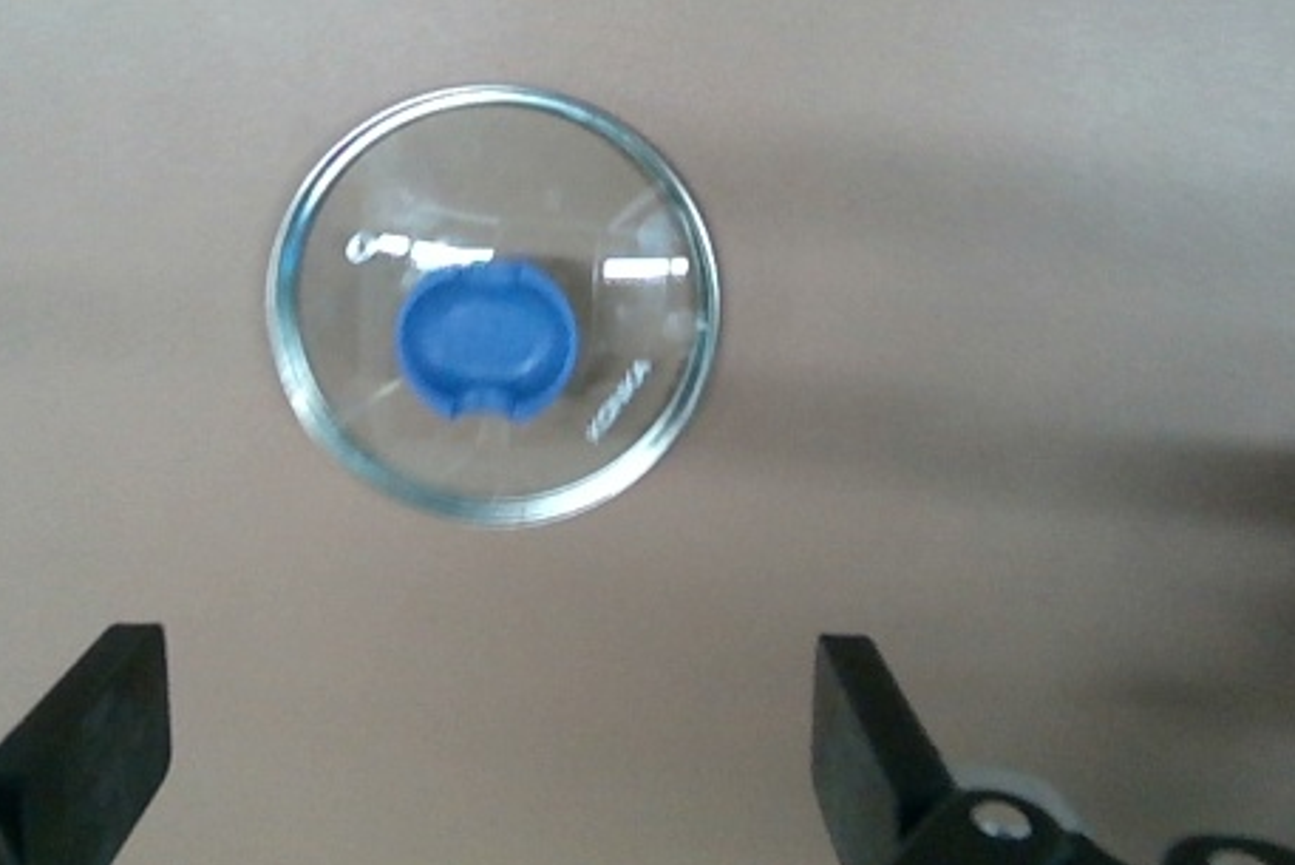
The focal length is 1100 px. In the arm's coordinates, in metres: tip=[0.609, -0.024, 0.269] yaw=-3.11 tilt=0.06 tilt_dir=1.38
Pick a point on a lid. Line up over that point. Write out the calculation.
Lid: pixel (491, 270)
Where the gripper would land: (539, 375)
Gap right in the image ~ -0.016 m
Gap up in the image ~ 0.037 m
Image right, in the arm's axes = (cos(yaw), sin(yaw)) = (cos(-3.11), sin(-3.11)) = (-1.000, -0.032)
Image up, in the arm's axes = (-sin(yaw), cos(yaw)) = (0.032, -1.000)
Move = gap right * image right + gap up * image up = -0.016 * (-1.000, -0.032) + 0.037 * (0.032, -1.000) = (0.017, -0.036) m
Goal = tip + move = (0.609, -0.024) + (0.017, -0.036) = (0.626, -0.060) m
Distance to move = sqrt(0.017**2 + (-0.036)**2) = 0.040 m
Lined up before the move (within 0.02 m)? 0.040 >= 0.02, so no
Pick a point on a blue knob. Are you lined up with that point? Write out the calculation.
Blue knob: pixel (485, 333)
Where the gripper would land: (539, 375)
Gap right in the image ~ -0.018 m
Gap up in the image ~ 0.015 m
Image right, in the arm's axes = (cos(yaw), sin(yaw)) = (cos(-3.11), sin(-3.11)) = (-1.000, -0.032)
Image up, in the arm's axes = (-sin(yaw), cos(yaw)) = (0.032, -1.000)
Move = gap right * image right + gap up * image up = -0.018 * (-1.000, -0.032) + 0.015 * (0.032, -1.000) = (0.018, -0.014) m
Goal = tip + move = (0.609, -0.024) + (0.018, -0.014) = (0.627, -0.038) m
Distance to move = sqrt(0.018**2 + (-0.014)**2) = 0.023 m
Lined up (within 0.02 m)? 0.023 >= 0.02, so no
